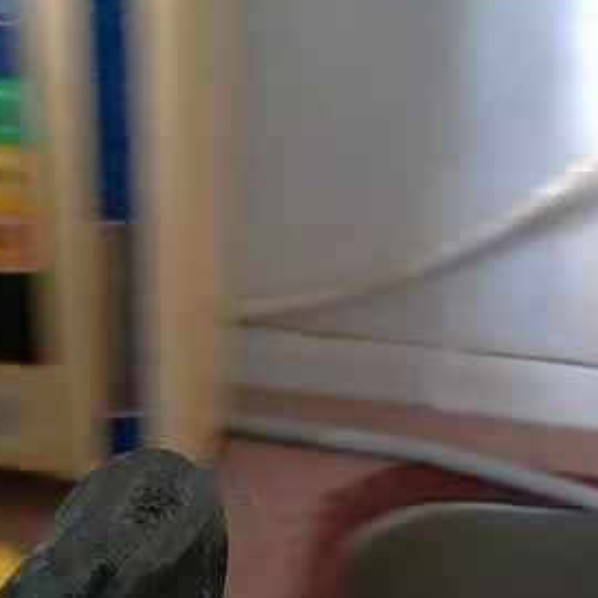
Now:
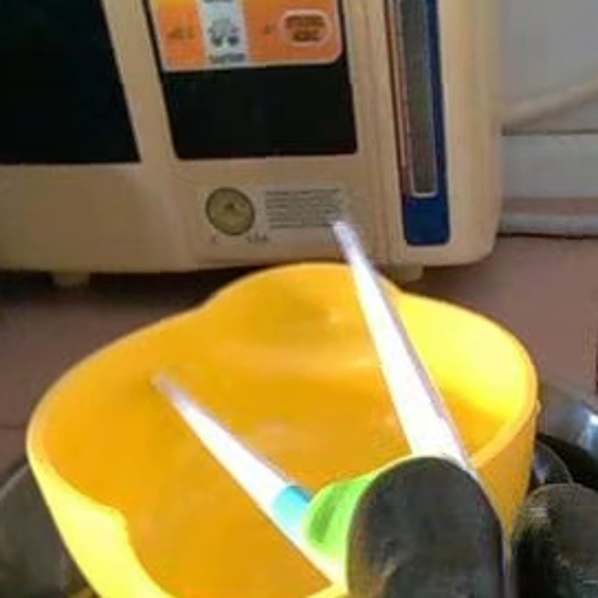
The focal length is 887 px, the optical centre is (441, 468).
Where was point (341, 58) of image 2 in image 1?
[36, 270]
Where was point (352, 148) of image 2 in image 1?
[43, 360]
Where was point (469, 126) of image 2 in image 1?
[176, 350]
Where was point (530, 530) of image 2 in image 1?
on the gripper
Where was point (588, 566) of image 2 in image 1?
on the gripper
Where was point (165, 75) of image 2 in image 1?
out of view
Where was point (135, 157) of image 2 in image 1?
out of view
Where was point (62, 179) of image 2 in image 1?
out of view
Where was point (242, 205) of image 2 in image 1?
out of view
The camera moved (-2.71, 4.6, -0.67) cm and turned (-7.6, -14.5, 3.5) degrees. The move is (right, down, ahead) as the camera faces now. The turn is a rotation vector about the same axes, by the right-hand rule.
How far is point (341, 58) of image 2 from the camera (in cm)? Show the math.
Same point in image 1: (36, 270)
Lens distortion: small
Corrected for the turn = (36, 270) rotated by (7.6, 14.5, -3.5) degrees = (261, 181)
Disparity in y = 181 - 58 = 123 px
Pixels from centre = 181 - 468 = -287 px
Depth = (focal length * move down - pixels from centre * move ahead) / disparity = (887 * 4.6 - (-287) * (-0.67)) / 123 = (4080.2 - 192.29) / 123 = 3887.91 / 123 = 31.6 cm
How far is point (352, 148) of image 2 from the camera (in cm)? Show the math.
Same point in image 1: (43, 360)
Lens distortion: small
Corrected for the turn = (43, 360) rotated by (7.6, 14.5, -3.5) degrees = (275, 267)
Disparity in y = 267 - 148 = 119 px
Pixels from centre = 267 - 468 = -201 px
Depth = (focal length * move down - pixels from centre * move ahead) / disparity = (887 * 4.6 - (-201) * (-0.67)) / 119 = (4080.2 - 134.67) / 119 = 3945.53 / 119 = 33.2 cm
